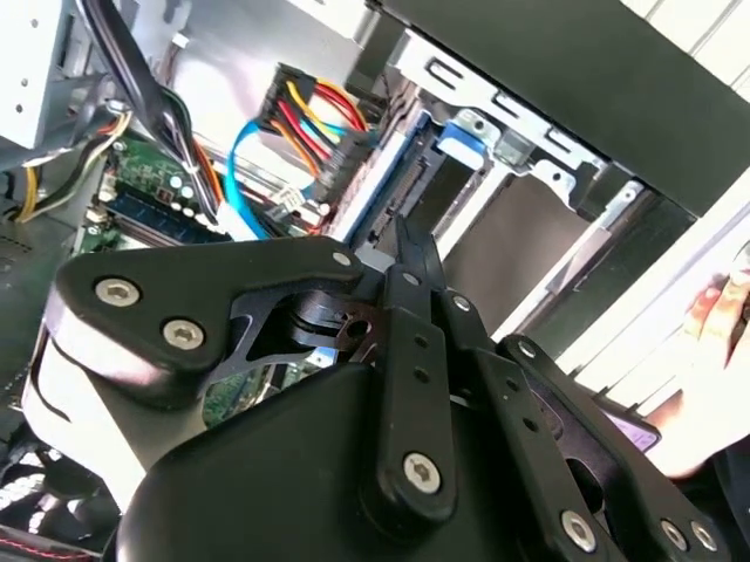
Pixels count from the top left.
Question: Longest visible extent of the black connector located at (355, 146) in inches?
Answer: 1.0 inches.

